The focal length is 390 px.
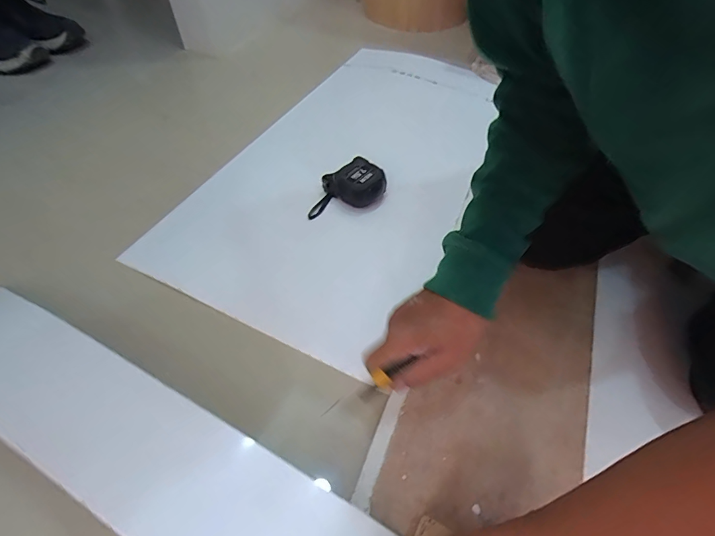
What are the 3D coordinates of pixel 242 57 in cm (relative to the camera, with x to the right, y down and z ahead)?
(-31.9, -58.6, 108.4)

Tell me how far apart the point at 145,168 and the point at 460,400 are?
1053 millimetres

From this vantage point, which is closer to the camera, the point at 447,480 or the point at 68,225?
the point at 447,480

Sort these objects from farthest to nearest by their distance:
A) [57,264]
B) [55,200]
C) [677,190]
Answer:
[57,264] → [55,200] → [677,190]

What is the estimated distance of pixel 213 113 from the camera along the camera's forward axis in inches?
44.92

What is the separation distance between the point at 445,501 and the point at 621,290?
38.5 centimetres

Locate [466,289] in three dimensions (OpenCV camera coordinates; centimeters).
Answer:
(9.7, 1.9, 34.9)

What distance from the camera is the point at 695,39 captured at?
0.516 feet

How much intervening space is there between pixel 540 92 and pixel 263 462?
39.5 cm

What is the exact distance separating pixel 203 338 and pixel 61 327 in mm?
145

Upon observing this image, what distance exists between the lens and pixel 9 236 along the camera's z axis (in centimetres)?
97.2

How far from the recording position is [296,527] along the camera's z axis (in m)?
0.331

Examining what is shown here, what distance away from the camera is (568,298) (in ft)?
1.701

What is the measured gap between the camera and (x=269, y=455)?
35.2 cm

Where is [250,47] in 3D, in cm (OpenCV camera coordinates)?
(-29.9, -61.4, 108.4)

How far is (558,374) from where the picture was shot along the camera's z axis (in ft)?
1.486

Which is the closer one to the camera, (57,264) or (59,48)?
(59,48)

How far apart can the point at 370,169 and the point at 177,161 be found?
78.1 cm

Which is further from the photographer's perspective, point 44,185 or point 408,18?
point 408,18

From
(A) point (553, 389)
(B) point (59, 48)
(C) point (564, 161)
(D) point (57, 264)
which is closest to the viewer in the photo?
(C) point (564, 161)

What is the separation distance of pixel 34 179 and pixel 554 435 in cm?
115.5

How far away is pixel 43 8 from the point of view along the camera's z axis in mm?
851

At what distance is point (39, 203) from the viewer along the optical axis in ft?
3.145
